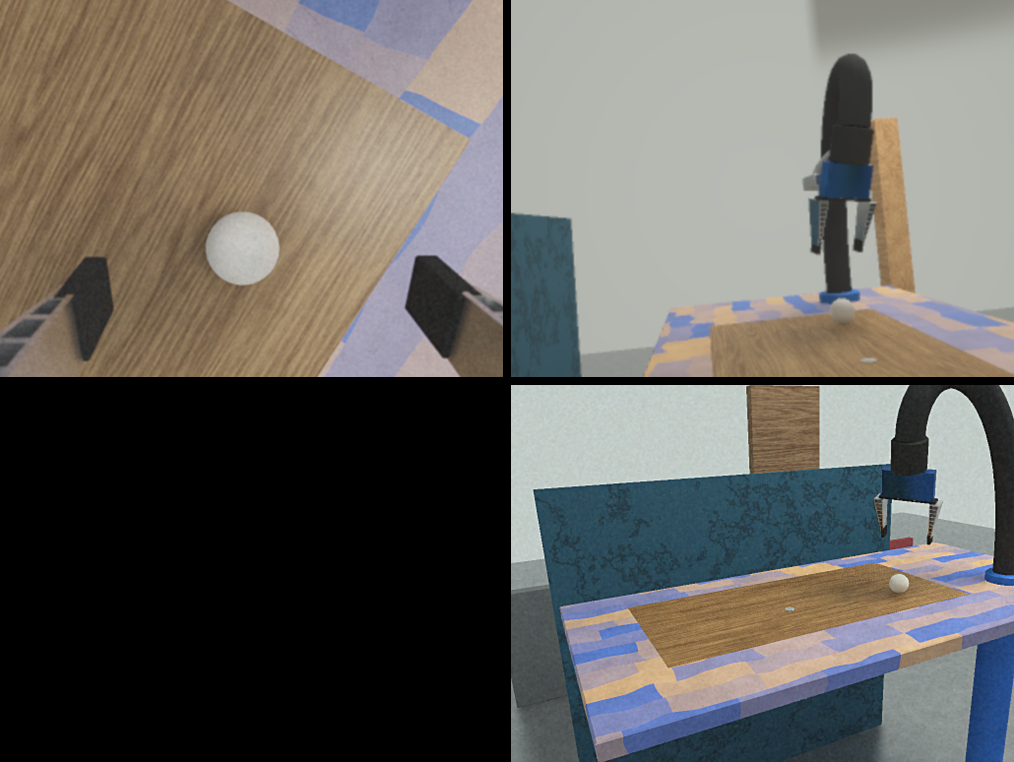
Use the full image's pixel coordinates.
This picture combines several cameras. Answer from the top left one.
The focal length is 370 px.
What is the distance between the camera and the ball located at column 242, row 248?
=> 19.6 cm
